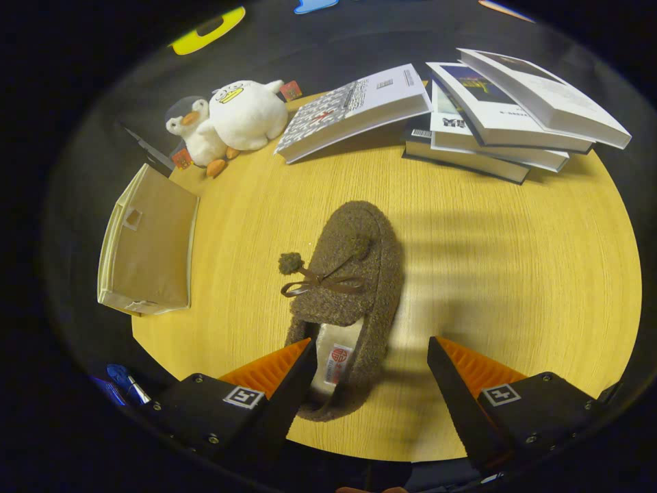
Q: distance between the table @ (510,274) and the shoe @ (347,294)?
170 millimeters or so.
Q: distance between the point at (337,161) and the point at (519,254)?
281 millimeters or so.
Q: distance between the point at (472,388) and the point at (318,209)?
274 millimeters or so.
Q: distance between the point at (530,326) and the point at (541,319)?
17 millimeters or so.
